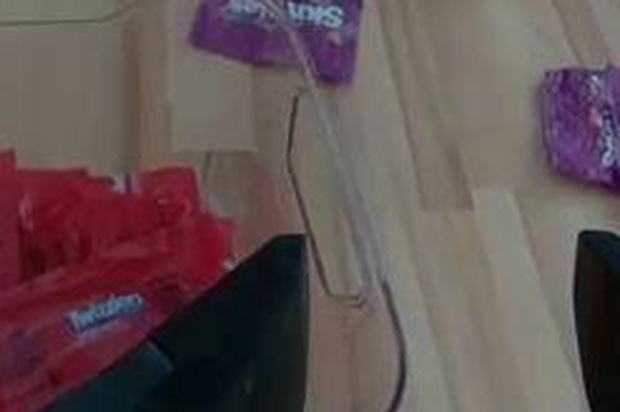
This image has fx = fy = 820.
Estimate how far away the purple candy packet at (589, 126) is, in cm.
43.8
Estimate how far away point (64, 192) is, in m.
0.317
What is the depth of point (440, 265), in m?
0.354
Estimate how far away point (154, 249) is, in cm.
29.6
